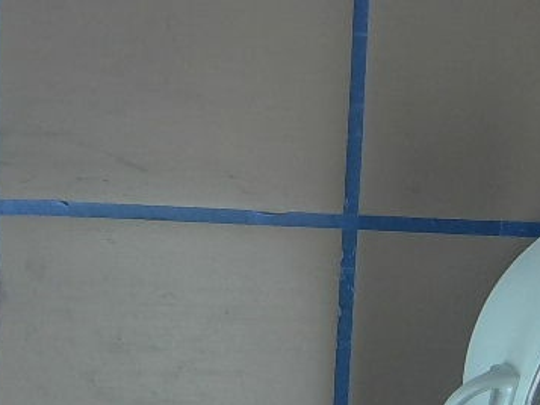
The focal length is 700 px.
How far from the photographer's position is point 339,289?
46.2cm

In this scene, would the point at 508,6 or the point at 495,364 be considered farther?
the point at 508,6

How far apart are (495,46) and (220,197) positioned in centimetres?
20.3

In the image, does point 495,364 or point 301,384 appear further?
point 301,384

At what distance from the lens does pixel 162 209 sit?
0.47 m

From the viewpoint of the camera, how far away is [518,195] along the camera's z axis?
1.473 ft

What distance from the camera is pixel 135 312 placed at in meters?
0.47

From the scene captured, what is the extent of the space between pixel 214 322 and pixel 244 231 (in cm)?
6.5

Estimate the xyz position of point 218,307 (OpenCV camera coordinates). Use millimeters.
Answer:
(-34, 70, 469)

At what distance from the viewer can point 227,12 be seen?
0.46 m

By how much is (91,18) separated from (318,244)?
0.21 metres

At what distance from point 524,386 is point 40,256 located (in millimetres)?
316

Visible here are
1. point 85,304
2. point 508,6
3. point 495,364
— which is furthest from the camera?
point 85,304

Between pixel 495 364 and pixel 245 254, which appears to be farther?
pixel 245 254

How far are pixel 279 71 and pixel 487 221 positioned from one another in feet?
0.55

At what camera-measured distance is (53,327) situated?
47.9 cm

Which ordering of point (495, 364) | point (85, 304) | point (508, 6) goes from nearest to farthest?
point (495, 364)
point (508, 6)
point (85, 304)

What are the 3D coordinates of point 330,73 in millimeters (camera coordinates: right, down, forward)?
(39, -84, 453)

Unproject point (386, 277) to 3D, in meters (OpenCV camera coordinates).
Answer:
(0.077, 0.050, 0.459)

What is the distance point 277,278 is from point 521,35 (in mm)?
223

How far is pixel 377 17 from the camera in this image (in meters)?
0.45

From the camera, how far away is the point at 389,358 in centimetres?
46.3

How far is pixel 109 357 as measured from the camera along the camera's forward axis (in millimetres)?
478
